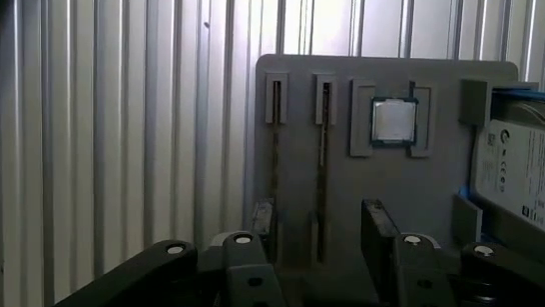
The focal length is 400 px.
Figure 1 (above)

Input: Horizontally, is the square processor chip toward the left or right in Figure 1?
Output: right
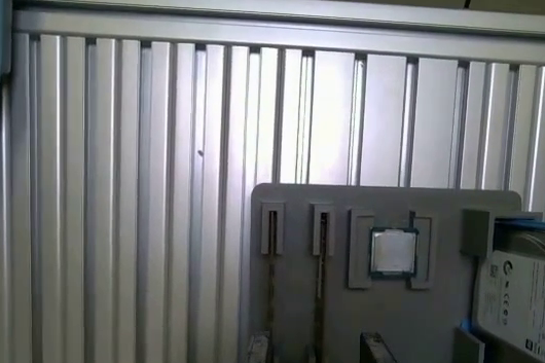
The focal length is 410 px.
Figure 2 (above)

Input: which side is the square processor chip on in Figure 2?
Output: right
